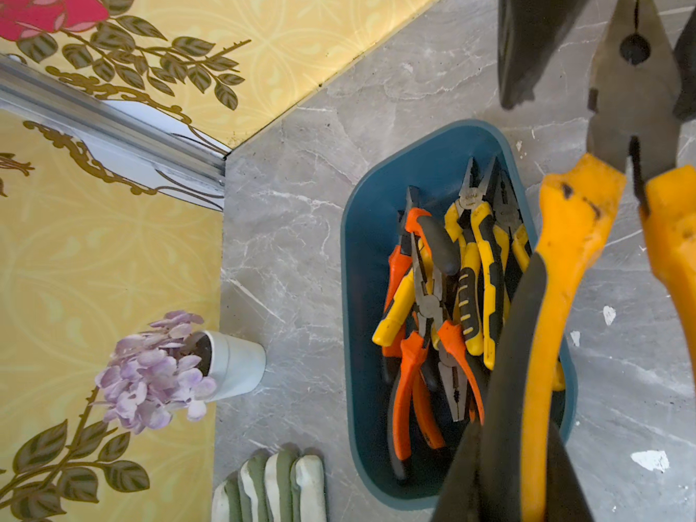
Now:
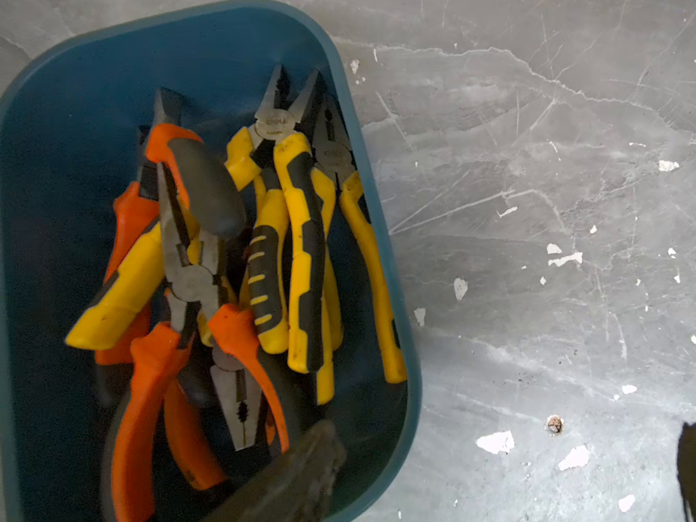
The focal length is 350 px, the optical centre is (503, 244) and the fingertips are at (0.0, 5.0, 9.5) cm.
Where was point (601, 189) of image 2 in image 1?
out of view
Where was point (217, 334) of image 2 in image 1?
[442, 339]
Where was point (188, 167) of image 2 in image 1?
[430, 233]
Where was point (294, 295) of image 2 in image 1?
[486, 315]
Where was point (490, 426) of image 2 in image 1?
[643, 443]
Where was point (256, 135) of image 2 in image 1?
[460, 207]
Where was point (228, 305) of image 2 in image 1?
[447, 321]
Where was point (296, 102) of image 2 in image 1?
[482, 181]
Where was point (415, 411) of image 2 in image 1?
[570, 415]
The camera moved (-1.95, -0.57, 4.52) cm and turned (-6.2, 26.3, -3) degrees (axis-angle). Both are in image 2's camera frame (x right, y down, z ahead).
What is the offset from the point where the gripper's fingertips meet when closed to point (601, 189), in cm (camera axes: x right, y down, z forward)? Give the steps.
Match in image 1: out of view, so can't triangulate
Estimated depth ≈ 24.3 cm
Right of the camera ≈ 6.8 cm
Down from the camera ≈ -3.6 cm
Offset = (right, down, depth) - fingertips = (6.8, -3.6, 24.3) - (0.0, 5.0, 9.5) = (6.8, -8.6, 14.8) cm
Would the fingertips close on that exact spot? no
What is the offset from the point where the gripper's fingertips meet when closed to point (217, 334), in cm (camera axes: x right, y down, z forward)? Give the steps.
Match in image 1: (442, 339)
Lens distortion: small
With the camera's turn undone = (442, 339) rotated by (6.2, -26.3, 3) degrees = (246, 306)
Disparity in x = 246 - 217 = 29 px
Pixels from centre = 246 - 503 = -257 px
Depth = (focal length · move right - pixels from centre · move ahead) / disparity = (350 · (-1.95) - (-257) · 4.52) / 29 = (-682.5 - (-1161.64)) / 29 = 479.14 / 29 = 16.5 cm
Right of the camera ≈ -13.6 cm
Down from the camera ≈ 4.0 cm
Offset = (right, down, depth) - fingertips = (-13.6, 4.0, 16.5) - (0.0, 5.0, 9.5) = (-13.6, -1.0, 7.0) cm
Would the fingertips close on that exact spot? no
